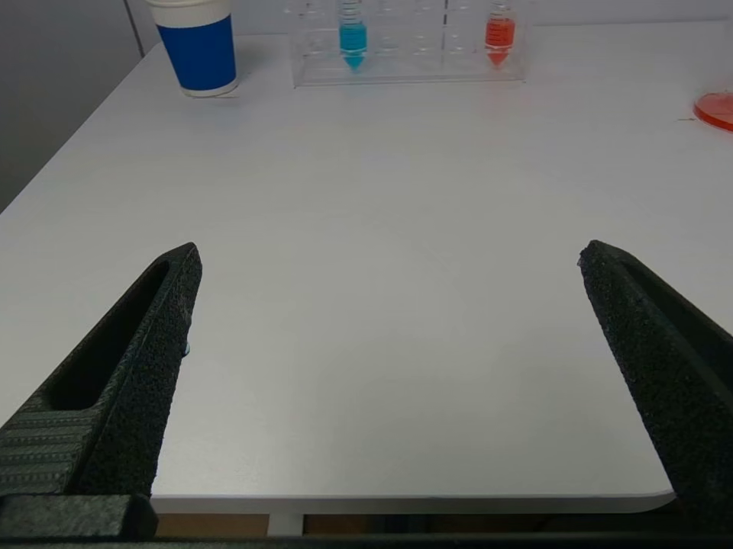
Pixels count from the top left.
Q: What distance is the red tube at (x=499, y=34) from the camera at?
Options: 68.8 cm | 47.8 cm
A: 47.8 cm
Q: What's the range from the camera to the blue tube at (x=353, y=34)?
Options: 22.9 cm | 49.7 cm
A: 49.7 cm
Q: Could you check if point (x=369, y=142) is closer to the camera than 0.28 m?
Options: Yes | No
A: No
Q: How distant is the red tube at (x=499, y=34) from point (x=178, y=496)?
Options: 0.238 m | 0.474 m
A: 0.474 m
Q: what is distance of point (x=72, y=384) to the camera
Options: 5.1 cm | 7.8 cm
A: 7.8 cm
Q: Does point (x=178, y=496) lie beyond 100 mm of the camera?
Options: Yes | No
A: Yes
